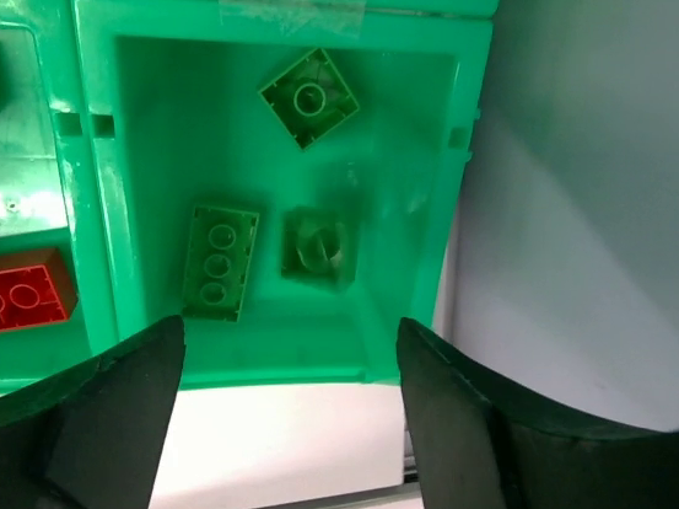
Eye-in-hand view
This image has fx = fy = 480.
Input: Wedging a spacer between the red lego at (10, 291) and the square green brick at (308, 97), should it be placed just left or right of the red lego at (10, 291) in the image?
Output: right
Input: If a box is put right beside the square green brick at (308, 97) on its left-hand side in the picture, is it horizontally closer to the red lego at (10, 291) than the square green brick at (308, 97) is?
Output: yes
Input: Measuring distance in pixels from the image's bottom edge, which of the square green brick at (308, 97) or the red lego at (10, 291) is farther?
Output: the square green brick
